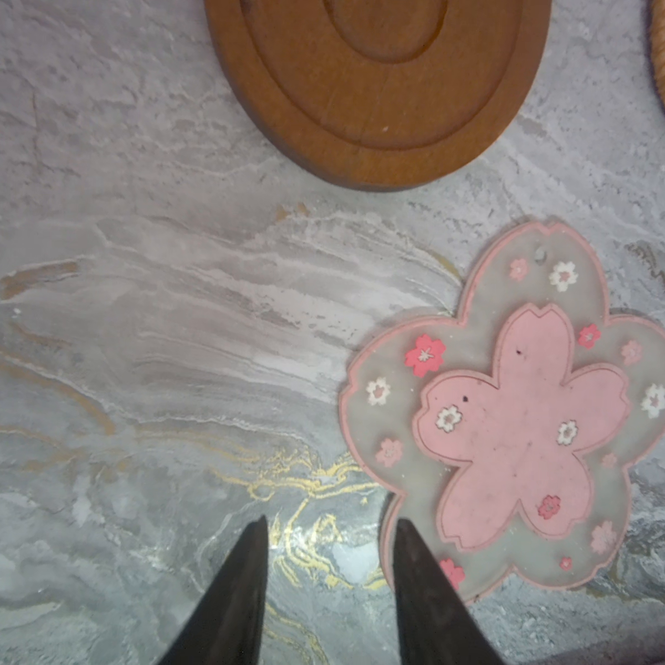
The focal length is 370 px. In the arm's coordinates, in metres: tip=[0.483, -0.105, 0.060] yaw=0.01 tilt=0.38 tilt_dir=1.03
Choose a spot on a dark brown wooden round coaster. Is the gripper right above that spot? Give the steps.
Dark brown wooden round coaster: pixel (381, 88)
Going straight down, the gripper lands at: (302, 455)
Offset right in the picture: about 0.024 m
Offset up in the picture: about 0.116 m
Picture right, in the arm's axes = (cos(yaw), sin(yaw)) = (cos(0.01), sin(0.01)) = (1.000, 0.010)
Picture up, in the arm's axes = (-sin(yaw), cos(yaw)) = (-0.010, 1.000)
Move = offset right * picture right + offset up * picture up = 0.024 * (1.000, 0.010) + 0.116 * (-0.010, 1.000) = (0.023, 0.116) m
New position = tip + move = (0.483, -0.105) + (0.023, 0.116) = (0.506, 0.011) m
Length of the move = sqrt(0.023^2 + 0.116^2) = 0.118 m
Lined up (within 0.02 m)? 0.118 >= 0.02, so no
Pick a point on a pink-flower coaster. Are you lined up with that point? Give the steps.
Pink-flower coaster: pixel (529, 391)
Going straight down, the gripper lands at: (302, 455)
Offset right in the picture: about 0.094 m
Offset up in the picture: about 0.017 m
Picture right, in the arm's axes = (cos(yaw), sin(yaw)) = (cos(0.01), sin(0.01)) = (1.000, 0.010)
Picture up, in the arm's axes = (-sin(yaw), cos(yaw)) = (-0.010, 1.000)
Move = offset right * picture right + offset up * picture up = 0.094 * (1.000, 0.010) + 0.017 * (-0.010, 1.000) = (0.094, 0.018) m
New position = tip + move = (0.483, -0.105) + (0.094, 0.018) = (0.577, -0.087) m
Length of the move = sqrt(0.094^2 + 0.018^2) = 0.096 m
Lined up (within 0.02 m)? 0.096 >= 0.02, so no
